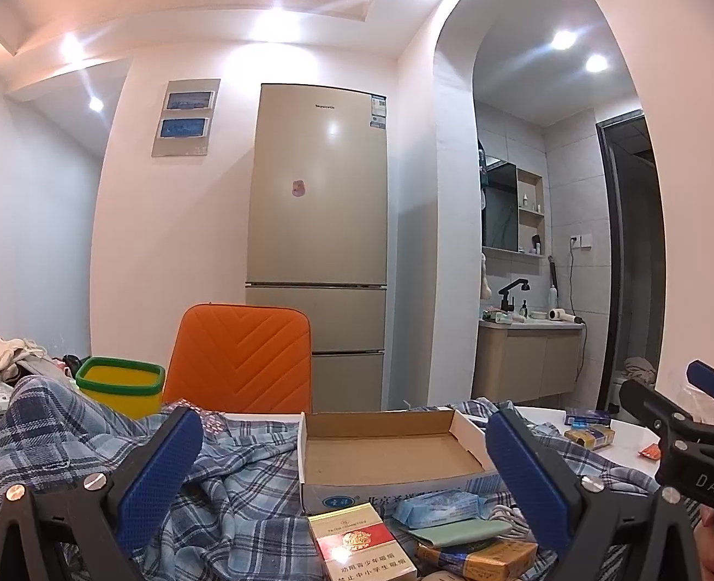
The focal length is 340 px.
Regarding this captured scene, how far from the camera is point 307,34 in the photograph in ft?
5.150

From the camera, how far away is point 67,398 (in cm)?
15.5

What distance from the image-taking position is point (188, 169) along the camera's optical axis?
152.5cm

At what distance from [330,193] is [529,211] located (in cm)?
150.9

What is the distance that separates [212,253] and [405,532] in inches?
62.46

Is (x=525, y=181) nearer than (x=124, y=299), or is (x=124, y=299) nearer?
(x=124, y=299)

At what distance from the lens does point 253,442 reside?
1.401 feet

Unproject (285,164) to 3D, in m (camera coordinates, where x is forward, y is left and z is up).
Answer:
(1.166, 0.261, 0.471)

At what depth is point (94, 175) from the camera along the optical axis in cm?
269.4

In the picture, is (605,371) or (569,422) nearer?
(569,422)

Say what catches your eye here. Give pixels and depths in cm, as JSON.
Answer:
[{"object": "blue tissue pack", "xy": [438, 508], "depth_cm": 25.7}, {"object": "gold pack", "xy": [485, 562], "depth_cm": 16.2}, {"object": "blue plaid shirt", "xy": [239, 504], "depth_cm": 26.9}, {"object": "empty cardboard box", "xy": [388, 454], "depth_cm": 42.0}, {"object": "orange chair", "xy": [243, 361], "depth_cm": 73.6}, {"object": "red cigarette pack", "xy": [359, 555], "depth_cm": 18.1}]

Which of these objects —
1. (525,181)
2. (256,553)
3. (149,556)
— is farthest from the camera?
(525,181)

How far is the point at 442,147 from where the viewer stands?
1.427 meters

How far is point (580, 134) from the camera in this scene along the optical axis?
1.797 meters

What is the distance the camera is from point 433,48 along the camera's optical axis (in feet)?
4.486

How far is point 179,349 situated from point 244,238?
0.974 meters

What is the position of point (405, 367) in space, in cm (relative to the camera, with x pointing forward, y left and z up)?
(166.9, -24.8, -39.0)

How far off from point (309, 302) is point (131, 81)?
5.877 feet
